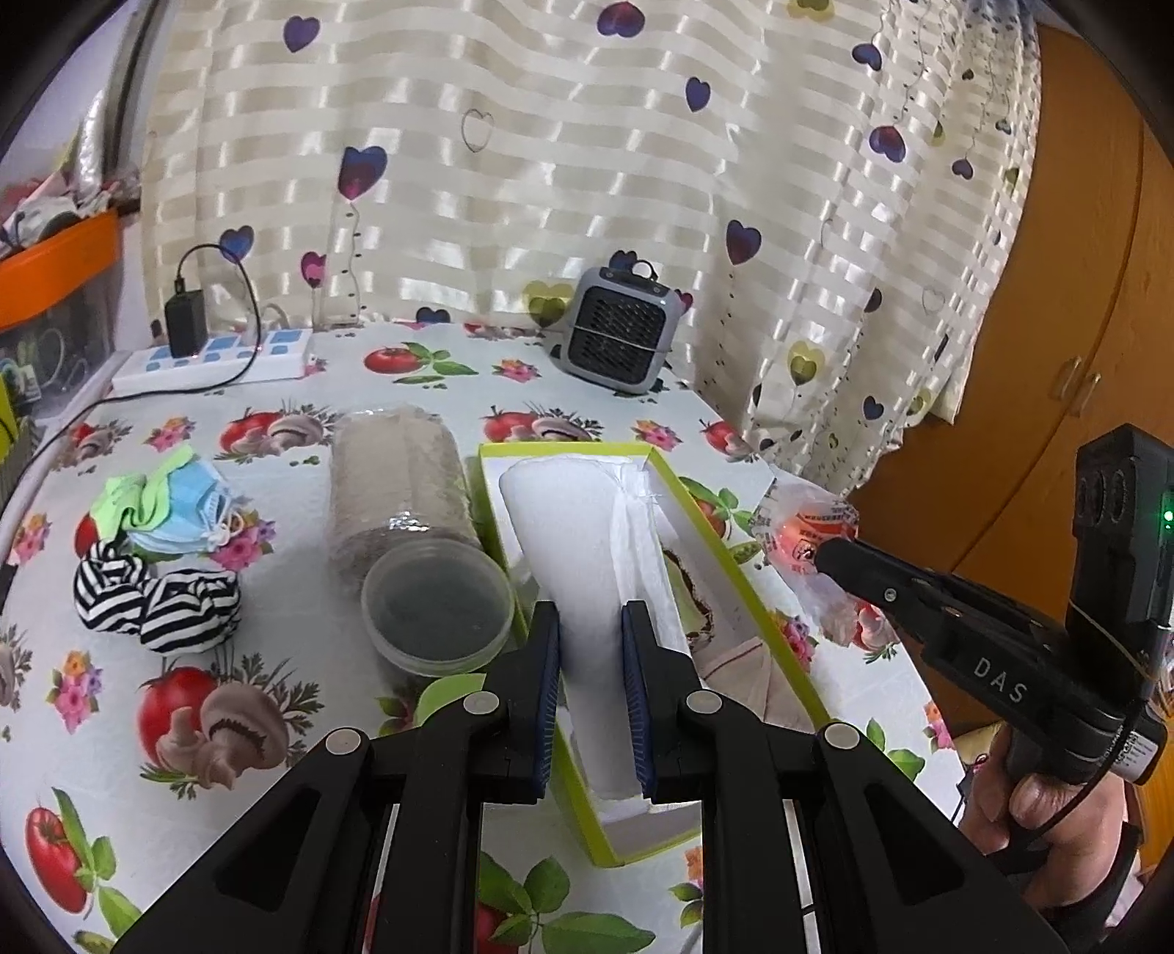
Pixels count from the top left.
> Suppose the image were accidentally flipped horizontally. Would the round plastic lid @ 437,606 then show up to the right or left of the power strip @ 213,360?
left
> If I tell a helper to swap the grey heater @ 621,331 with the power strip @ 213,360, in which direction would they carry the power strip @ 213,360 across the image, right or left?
right
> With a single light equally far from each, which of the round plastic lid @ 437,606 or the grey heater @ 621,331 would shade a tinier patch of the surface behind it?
the round plastic lid
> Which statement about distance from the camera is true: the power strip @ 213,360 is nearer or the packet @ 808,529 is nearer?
the packet is nearer
